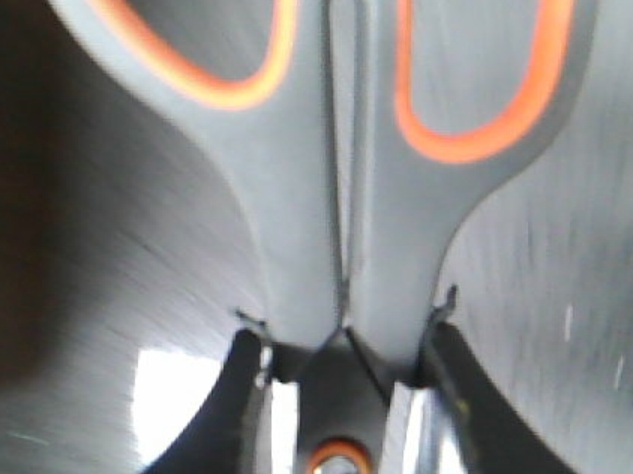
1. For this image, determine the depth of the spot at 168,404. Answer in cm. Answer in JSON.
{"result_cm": 29}
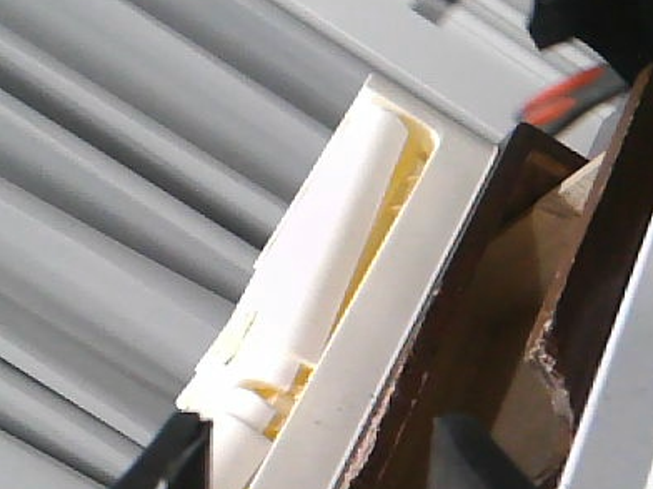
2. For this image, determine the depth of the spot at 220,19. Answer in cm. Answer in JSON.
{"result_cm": 110}
